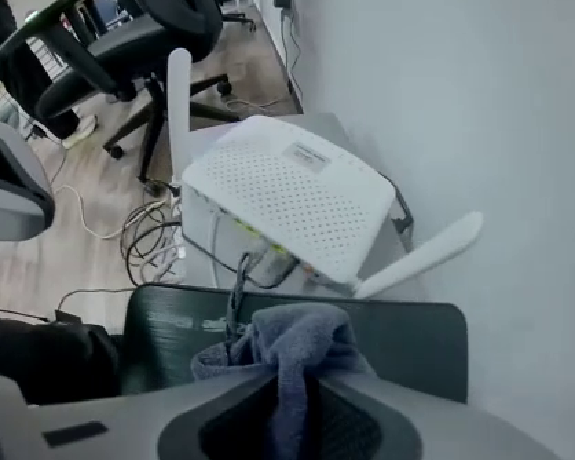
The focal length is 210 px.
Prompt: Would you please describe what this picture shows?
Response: A camera view from above a gripper shows a router with two antennas and plugged-in cables beside a wall, with a cloth in front of it and an office chair and loose cables on the floor behind.

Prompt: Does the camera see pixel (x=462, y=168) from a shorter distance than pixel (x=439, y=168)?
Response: yes

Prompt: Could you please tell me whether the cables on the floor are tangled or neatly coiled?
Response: Loosely tangled

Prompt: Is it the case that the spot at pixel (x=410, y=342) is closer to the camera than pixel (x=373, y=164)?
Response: yes

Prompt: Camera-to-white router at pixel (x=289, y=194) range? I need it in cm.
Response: 17.5 centimeters

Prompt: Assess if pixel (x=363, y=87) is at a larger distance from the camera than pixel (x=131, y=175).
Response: no

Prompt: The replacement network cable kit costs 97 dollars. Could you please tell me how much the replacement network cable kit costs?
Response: The replacement network cable kit costs 97 dollars.

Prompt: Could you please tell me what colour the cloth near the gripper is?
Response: The cloth is a greyish blue.

